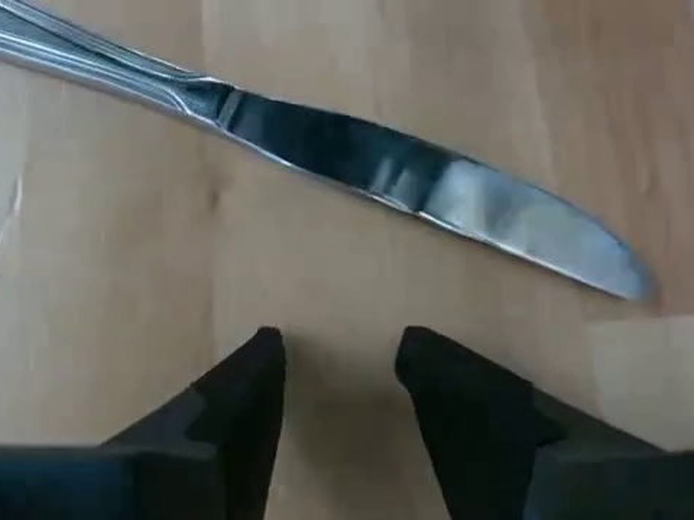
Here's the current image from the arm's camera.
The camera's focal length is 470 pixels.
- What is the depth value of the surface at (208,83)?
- About 0.109 meters
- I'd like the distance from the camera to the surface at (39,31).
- About 0.107 meters
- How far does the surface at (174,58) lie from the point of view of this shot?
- About 0.111 meters
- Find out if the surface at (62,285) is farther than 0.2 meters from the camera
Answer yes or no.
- No
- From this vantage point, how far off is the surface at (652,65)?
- About 0.125 meters
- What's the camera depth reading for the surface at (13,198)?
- About 0.101 meters
